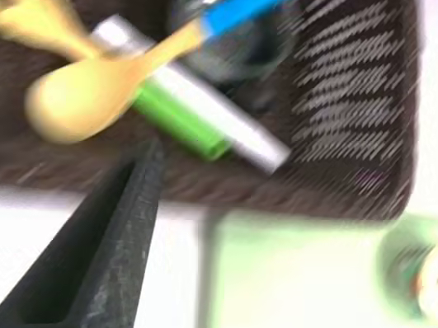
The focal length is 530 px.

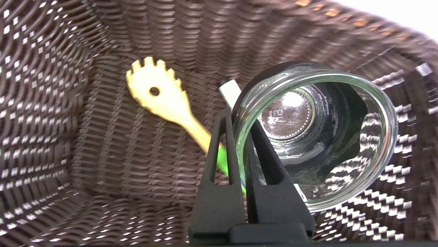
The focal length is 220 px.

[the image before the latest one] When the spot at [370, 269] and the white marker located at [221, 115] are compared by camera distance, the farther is the spot at [370, 269].
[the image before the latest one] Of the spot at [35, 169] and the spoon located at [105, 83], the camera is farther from the spoon located at [105, 83].
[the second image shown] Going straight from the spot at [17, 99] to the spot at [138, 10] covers 101 mm.
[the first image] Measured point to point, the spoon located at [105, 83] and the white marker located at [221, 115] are 77 mm apart.
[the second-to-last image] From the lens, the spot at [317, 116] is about 392 mm away.
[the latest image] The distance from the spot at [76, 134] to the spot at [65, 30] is 83 mm.
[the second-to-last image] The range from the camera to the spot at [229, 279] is 363 mm.
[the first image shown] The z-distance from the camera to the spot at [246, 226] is 374 mm.
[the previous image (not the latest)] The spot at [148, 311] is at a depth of 338 mm.
